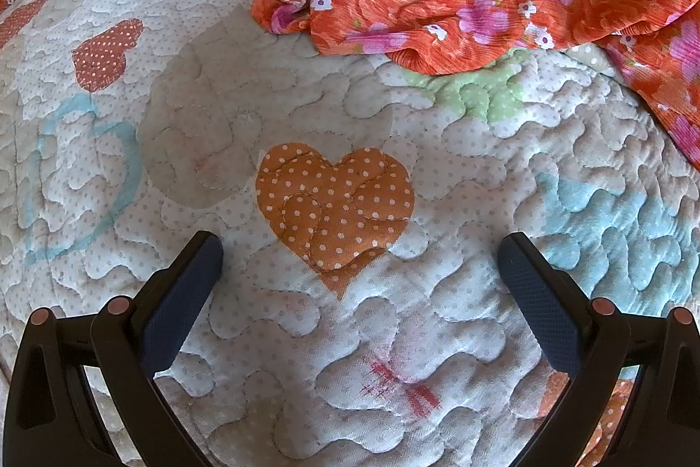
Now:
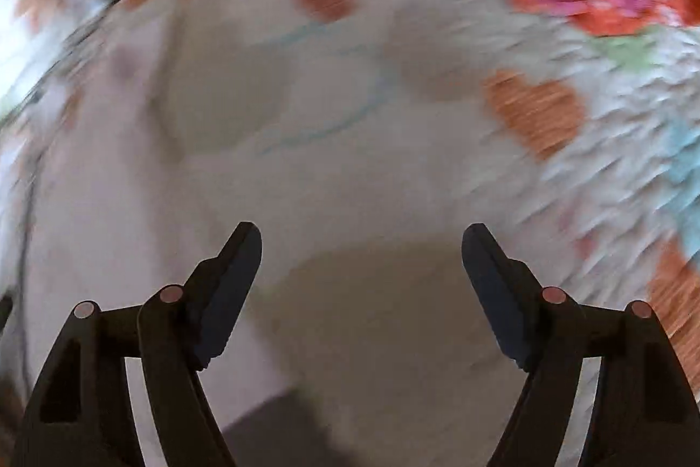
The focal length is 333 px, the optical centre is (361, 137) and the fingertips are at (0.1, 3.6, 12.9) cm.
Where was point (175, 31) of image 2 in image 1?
out of view
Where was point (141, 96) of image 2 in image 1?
out of view
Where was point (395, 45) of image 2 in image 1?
[158, 119]
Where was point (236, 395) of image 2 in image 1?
out of view
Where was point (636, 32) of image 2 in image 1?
[491, 63]
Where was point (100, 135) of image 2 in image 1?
out of view
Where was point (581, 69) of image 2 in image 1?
[407, 128]
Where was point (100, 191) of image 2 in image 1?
out of view
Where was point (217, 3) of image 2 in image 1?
[8, 67]
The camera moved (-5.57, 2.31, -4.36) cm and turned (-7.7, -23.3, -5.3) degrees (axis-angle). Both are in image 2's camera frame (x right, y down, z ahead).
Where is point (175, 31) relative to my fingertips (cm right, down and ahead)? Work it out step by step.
Same point in image 1: out of view, so can't triangulate
Depth ≈ 26.4 cm
Right of the camera ≈ -17.4 cm
Down from the camera ≈ -10.0 cm
From the fingertips = (right, down, depth) - fingertips = (-17.4, -10.0, 26.4) - (0.1, 3.6, 12.9) = (-17.5, -13.6, 13.5) cm
Between the fingers? no
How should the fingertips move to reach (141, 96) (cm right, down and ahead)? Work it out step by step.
Same point in image 1: out of view, so can't triangulate
Depth ≈ 23.8 cm
Right of the camera ≈ -18.8 cm
Down from the camera ≈ -3.5 cm
From the fingertips = (right, down, depth) - fingertips = (-18.8, -3.5, 23.8) - (0.1, 3.6, 12.9) = (-18.9, -7.1, 10.9) cm
Between the fingers? no
